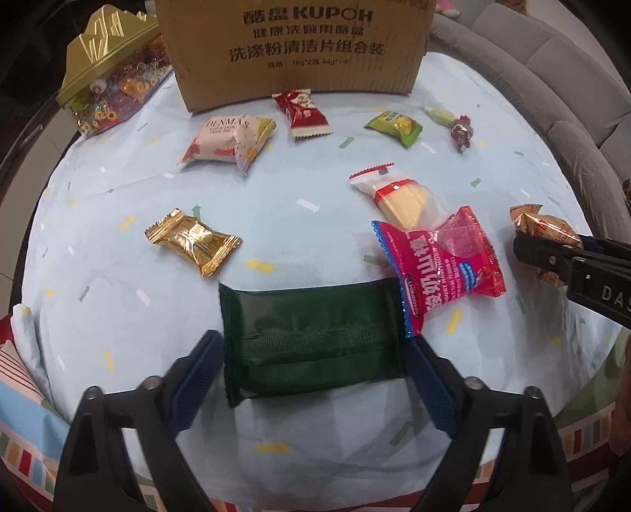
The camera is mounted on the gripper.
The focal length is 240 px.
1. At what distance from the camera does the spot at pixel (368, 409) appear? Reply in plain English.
Its depth is about 0.10 meters.
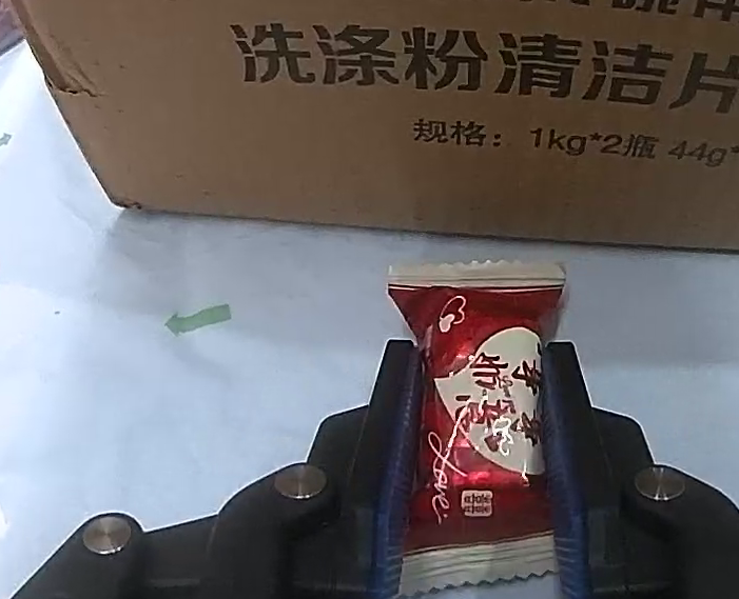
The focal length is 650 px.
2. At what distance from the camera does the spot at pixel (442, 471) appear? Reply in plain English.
Its depth is about 0.11 meters.
